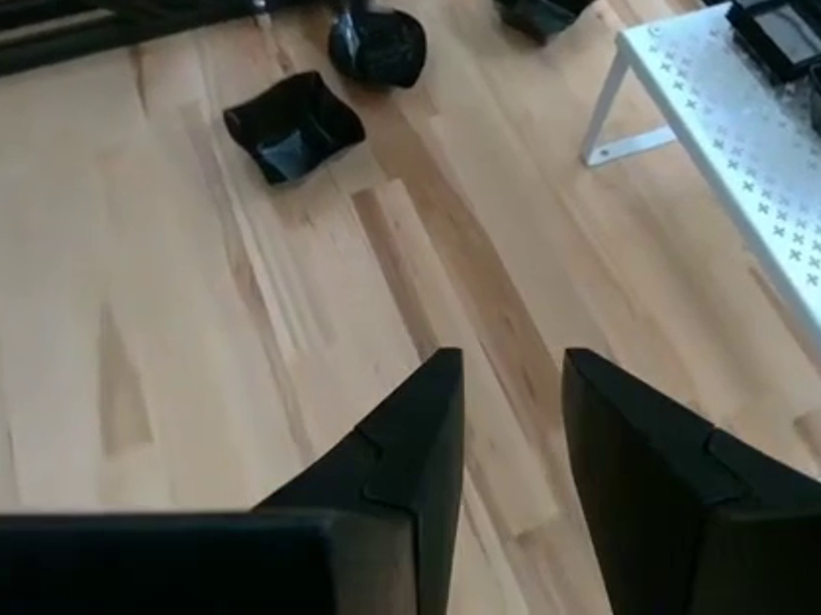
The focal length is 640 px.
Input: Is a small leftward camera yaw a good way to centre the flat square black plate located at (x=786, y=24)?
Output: no
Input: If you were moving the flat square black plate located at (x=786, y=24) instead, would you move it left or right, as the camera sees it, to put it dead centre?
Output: left
